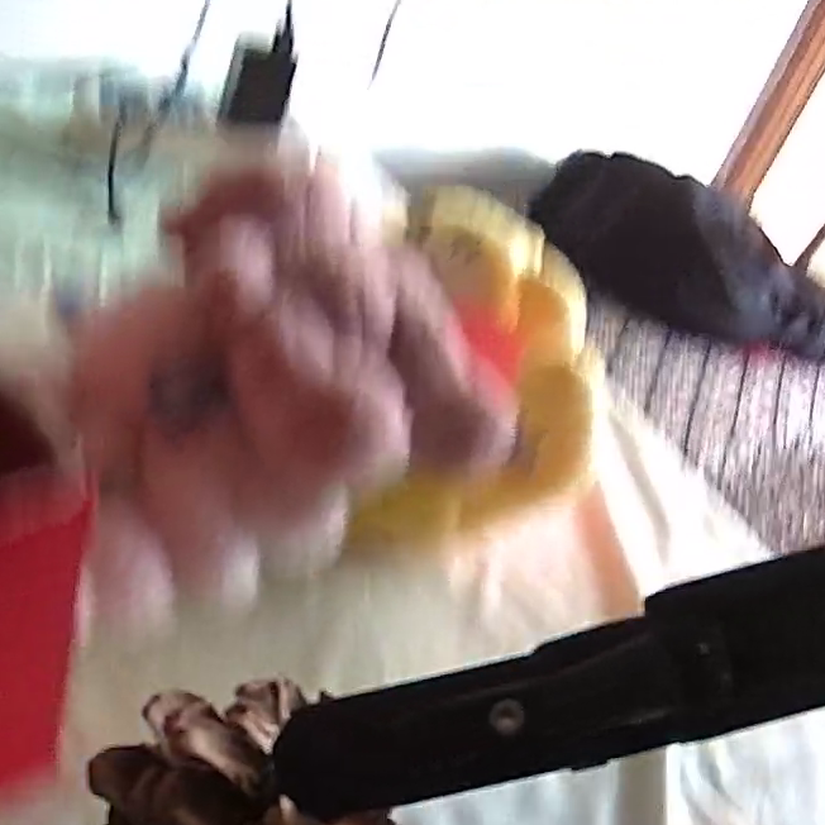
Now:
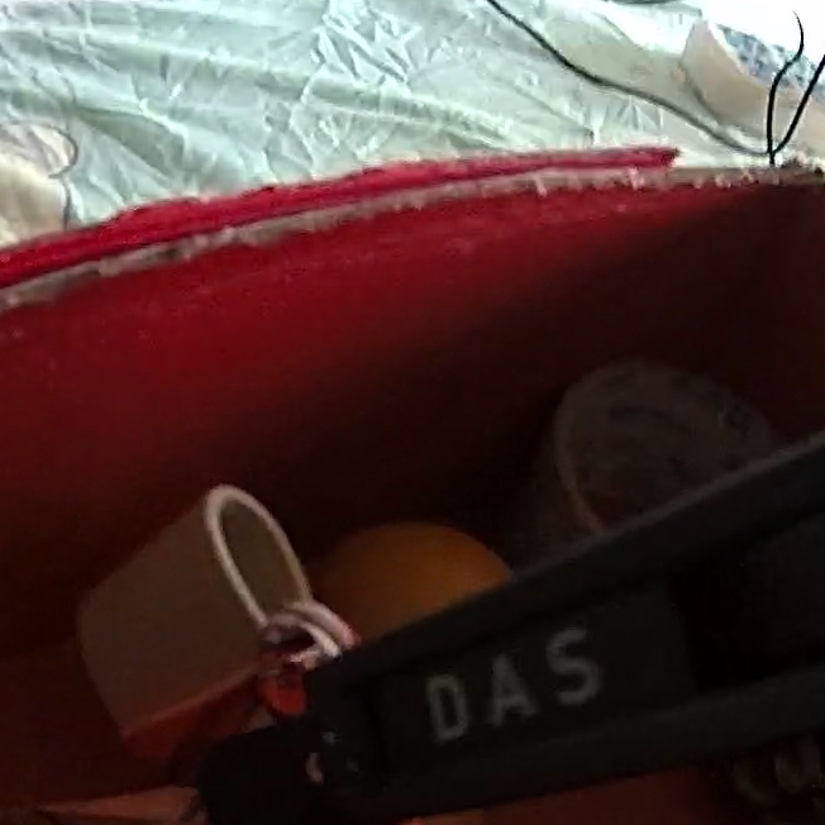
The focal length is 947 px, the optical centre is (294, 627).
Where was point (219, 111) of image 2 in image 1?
out of view
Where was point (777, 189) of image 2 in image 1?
out of view
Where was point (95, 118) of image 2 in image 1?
out of view
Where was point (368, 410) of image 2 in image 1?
out of view
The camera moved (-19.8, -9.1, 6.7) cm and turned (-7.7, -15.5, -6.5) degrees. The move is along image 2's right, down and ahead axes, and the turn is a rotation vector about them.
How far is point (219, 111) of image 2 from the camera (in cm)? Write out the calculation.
In image 1: out of view, so can't triangulate
Depth ≈ 37.7 cm
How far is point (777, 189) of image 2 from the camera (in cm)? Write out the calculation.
In image 1: out of view, so can't triangulate
Depth ≈ 19.6 cm
